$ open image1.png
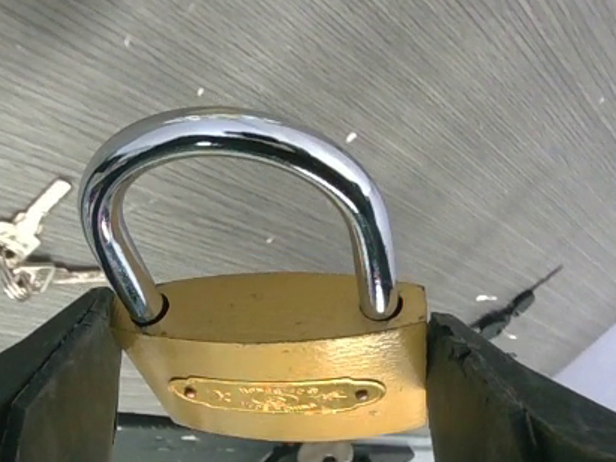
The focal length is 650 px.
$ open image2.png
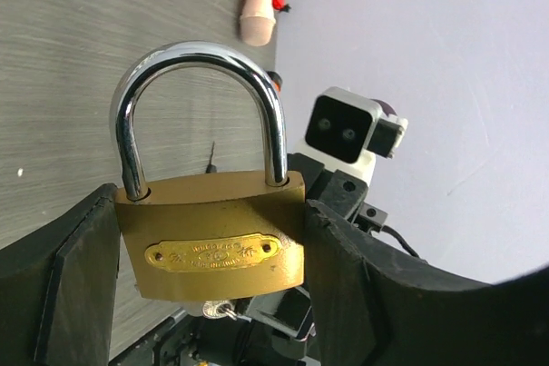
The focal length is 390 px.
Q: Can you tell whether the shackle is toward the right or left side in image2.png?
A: left
